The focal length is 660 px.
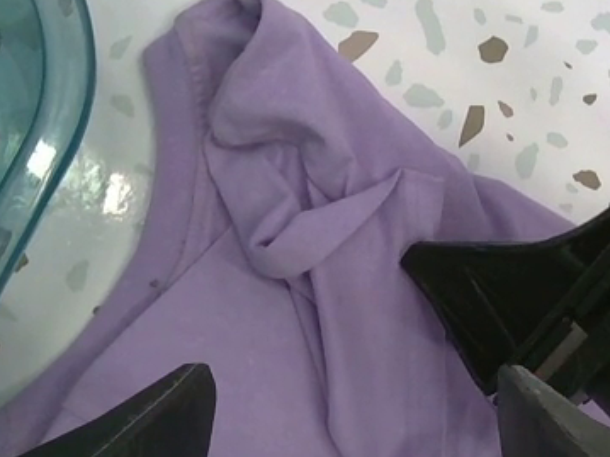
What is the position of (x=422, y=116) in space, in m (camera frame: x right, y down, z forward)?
(0.062, -0.058, 0.346)

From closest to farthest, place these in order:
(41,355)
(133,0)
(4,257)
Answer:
(4,257) < (41,355) < (133,0)

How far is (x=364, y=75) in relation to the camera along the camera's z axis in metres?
0.319

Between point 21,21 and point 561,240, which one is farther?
point 21,21

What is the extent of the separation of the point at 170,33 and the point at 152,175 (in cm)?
6.5

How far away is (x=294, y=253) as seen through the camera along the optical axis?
0.286 meters

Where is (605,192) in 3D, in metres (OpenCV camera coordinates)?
(0.175, -0.021, 0.368)

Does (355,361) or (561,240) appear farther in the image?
(355,361)

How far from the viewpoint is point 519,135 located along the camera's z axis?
359 millimetres

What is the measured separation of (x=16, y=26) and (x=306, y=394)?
0.207 meters

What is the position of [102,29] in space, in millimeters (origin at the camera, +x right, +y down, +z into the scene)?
(-89, -88, 313)

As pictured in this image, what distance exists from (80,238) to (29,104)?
0.199 ft

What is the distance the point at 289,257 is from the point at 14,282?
115 millimetres

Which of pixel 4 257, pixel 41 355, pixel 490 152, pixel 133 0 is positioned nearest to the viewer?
pixel 4 257

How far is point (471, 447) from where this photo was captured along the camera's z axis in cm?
33.1

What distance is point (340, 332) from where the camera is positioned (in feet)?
1.014

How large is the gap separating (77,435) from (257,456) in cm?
21.5

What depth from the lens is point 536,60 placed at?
1.203 feet

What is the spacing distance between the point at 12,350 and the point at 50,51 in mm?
131

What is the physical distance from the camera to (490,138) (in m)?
0.354

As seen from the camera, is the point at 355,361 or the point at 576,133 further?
the point at 576,133

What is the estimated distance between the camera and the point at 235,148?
12.17 inches

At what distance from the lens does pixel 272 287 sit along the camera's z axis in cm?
31.4
